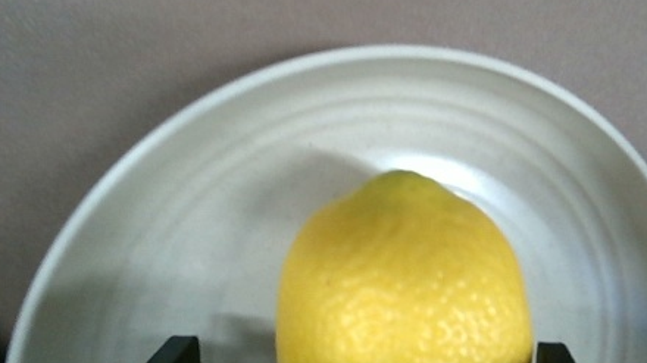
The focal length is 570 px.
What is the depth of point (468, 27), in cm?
17.0
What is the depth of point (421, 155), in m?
0.16
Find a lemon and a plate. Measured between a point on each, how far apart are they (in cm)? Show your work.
Lemon: pixel (405, 338), depth ≈ 12.0 cm
Plate: pixel (172, 249), depth ≈ 14.7 cm
Offset in the image plane ≈ 6.2 cm
Depth offset = 14.7 - 12.0 = 2.7 cm
Straight-line distance = sqrt(offset in the image plane^2 + depth offset^2) = sqrt(6.2^2 + 2.7^2) = 6.8 cm
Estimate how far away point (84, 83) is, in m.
0.15
